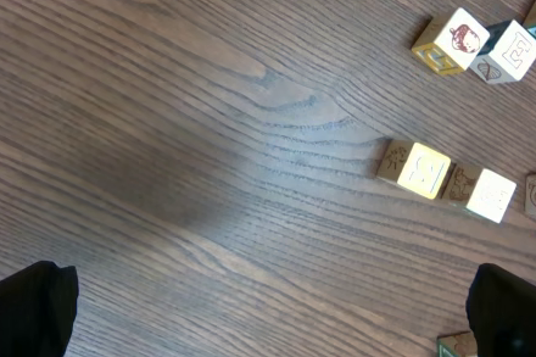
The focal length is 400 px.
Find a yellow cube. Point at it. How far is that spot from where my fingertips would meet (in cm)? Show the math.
Where the fingertips would meet: at (253, 286), depth: about 9.5 cm
Yellow cube: at (414, 167), depth: about 26.1 cm
Forward = object depth - fingertip depth = 26.1 - 9.5 = 16.6 cm
Right of the fingertips: about 10.5 cm
Down from the fingertips: about -2.0 cm
Total distance = sqrt(forward^2 + right^2 + down^2) = sqrt(16.6^2 + 10.5^2 + (-2.0)^2) = 19.7 cm
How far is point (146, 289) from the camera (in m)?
0.267
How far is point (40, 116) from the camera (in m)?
0.247
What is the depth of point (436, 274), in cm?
30.6
